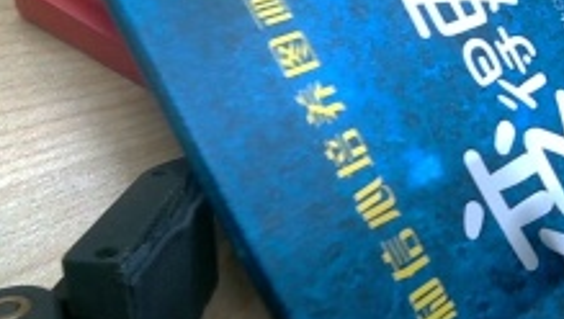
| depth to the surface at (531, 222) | 89 mm. |
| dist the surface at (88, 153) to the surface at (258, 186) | 44 mm. |
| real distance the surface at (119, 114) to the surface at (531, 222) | 78 mm. |
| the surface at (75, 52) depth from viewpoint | 111 mm. |
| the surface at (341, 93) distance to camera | 85 mm. |
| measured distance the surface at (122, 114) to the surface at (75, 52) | 15 mm. |
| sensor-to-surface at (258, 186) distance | 77 mm. |
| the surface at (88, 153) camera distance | 106 mm. |
